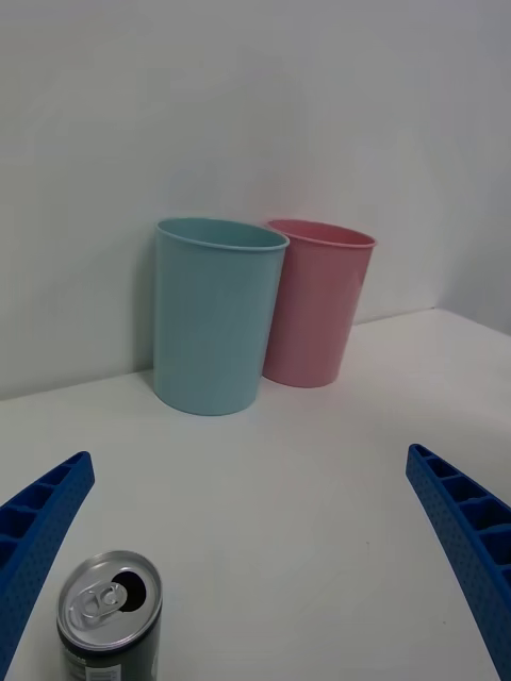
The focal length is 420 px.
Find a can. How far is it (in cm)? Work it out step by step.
Position in the image: (111, 617)
Edge pixels: (58, 616), (161, 616)
Span in pixels = 161 - 58 = 103 px
Real span ≈ 5.0 cm
Distance = focal length · real span / span in pixels = 420 · 5.0 / 103 = 20.4 cm
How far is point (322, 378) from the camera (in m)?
0.64
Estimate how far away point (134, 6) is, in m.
0.43
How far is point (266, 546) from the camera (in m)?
0.37
